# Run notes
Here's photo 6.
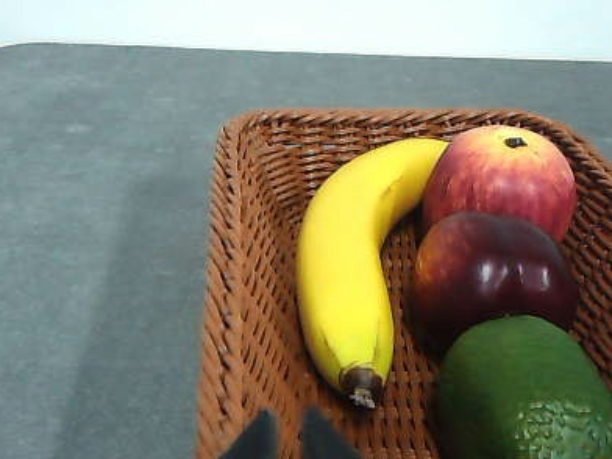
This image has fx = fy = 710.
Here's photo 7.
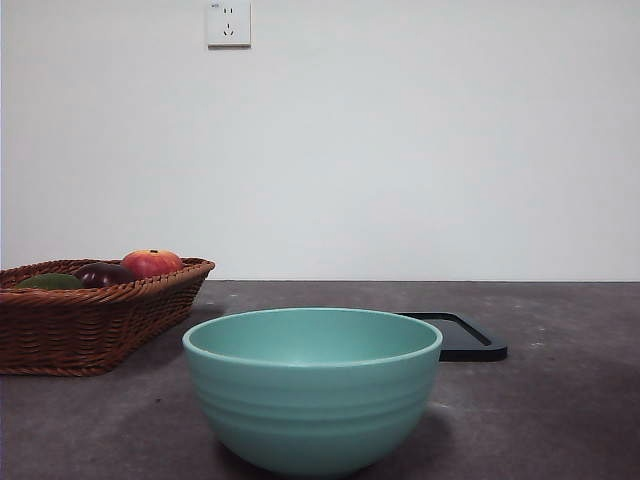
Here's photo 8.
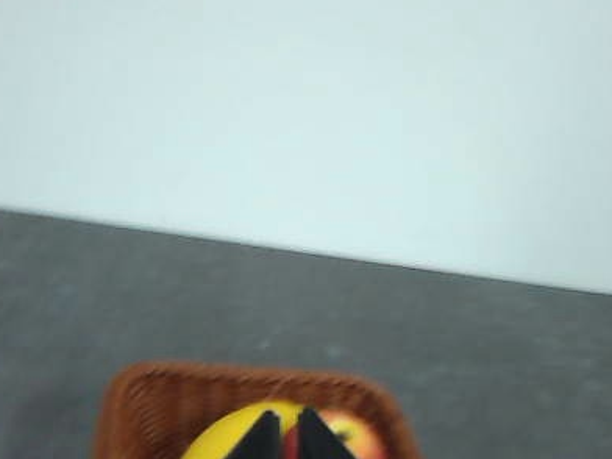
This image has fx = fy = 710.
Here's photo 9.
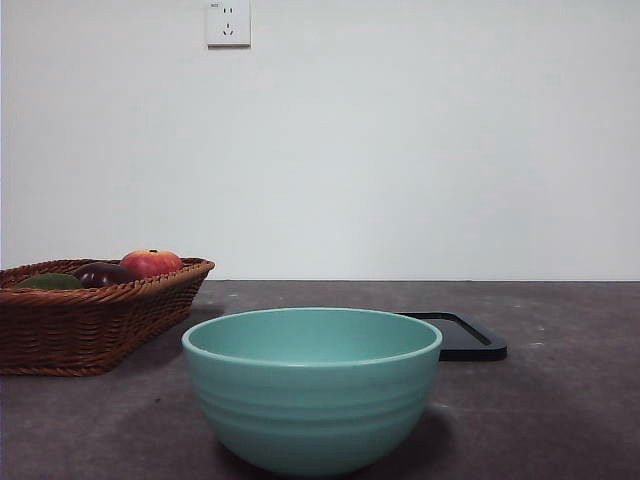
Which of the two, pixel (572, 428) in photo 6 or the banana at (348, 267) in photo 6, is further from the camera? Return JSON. {"value": "banana at (348, 267) in photo 6"}
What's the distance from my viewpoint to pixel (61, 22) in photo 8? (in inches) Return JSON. {"value_in": 26.2}
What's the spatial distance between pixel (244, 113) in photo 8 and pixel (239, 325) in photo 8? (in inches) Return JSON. {"value_in": 8.8}
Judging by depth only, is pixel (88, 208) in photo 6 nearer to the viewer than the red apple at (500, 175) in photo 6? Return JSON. {"value": false}
